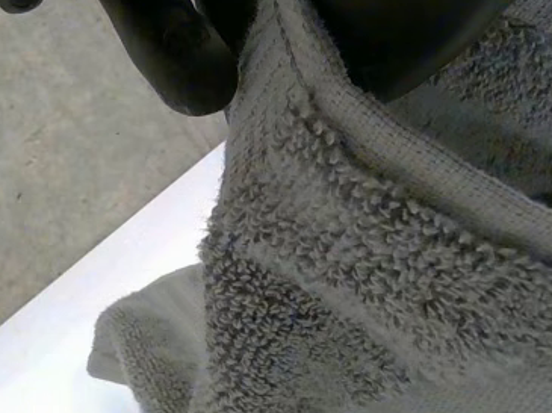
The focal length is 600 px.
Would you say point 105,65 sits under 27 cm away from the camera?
Nope.

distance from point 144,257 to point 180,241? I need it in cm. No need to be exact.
5 cm.

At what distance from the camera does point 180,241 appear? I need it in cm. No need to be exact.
53 cm.

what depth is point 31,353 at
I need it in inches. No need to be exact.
20 in.

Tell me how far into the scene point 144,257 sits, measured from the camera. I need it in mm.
553 mm.

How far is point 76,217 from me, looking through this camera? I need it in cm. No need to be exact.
66 cm.

